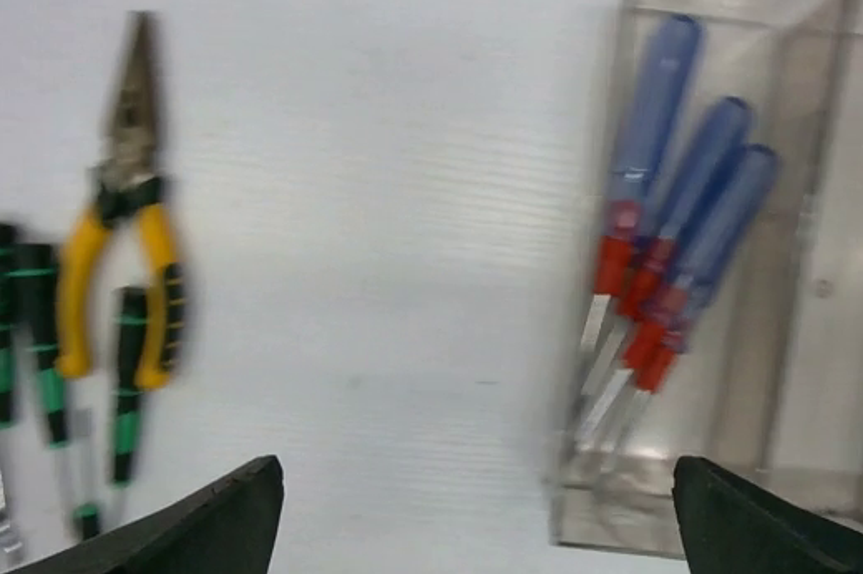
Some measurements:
Q1. Please report the left/right offset of the yellow-handled pliers near (130, 181) from the gripper.
A1. 6.1 inches to the left

Q2. How far must the end effector move forward until its tips are level with the yellow-handled pliers near (130, 181)?
A2. around 7.0 inches

